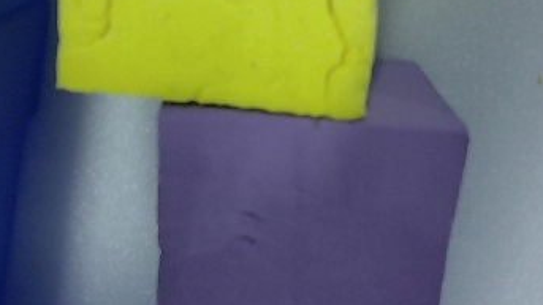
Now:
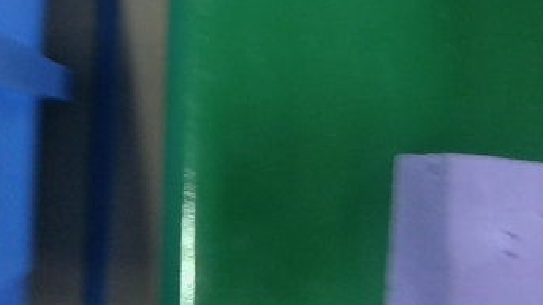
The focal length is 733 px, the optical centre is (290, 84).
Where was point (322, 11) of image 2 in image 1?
out of view
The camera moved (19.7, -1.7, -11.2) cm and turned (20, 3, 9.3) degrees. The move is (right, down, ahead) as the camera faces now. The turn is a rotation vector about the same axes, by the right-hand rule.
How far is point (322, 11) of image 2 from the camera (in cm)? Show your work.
Same point in image 1: out of view, so can't triangulate
Estimated depth ≈ 27.9 cm
